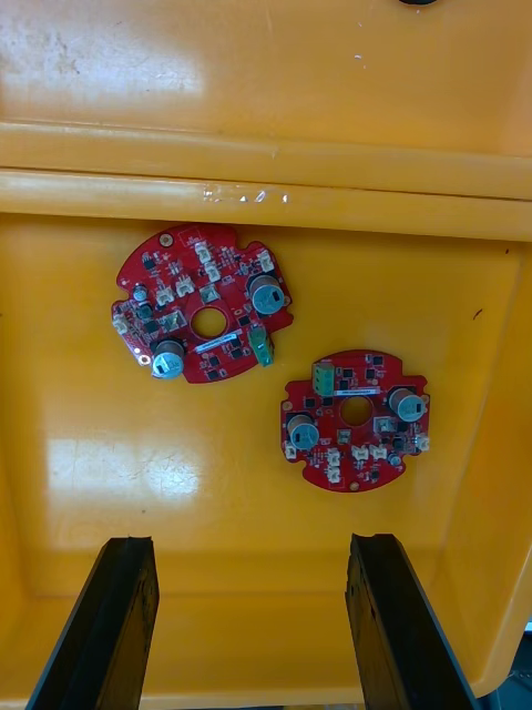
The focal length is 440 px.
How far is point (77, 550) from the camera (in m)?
0.298
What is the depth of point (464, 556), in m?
0.292
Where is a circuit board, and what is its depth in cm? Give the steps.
Pixel: (396, 415)
Edge pixels: (282, 421), (428, 421)
Span in the image = 428 − 282 = 146 px
Real span ≈ 8.9 cm
Distance = focal length × real span / span in the image = 440 × 8.9 / 146 = 26.8 cm
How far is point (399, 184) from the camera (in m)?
0.162
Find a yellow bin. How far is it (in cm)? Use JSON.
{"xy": [99, 131], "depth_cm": 15.0}
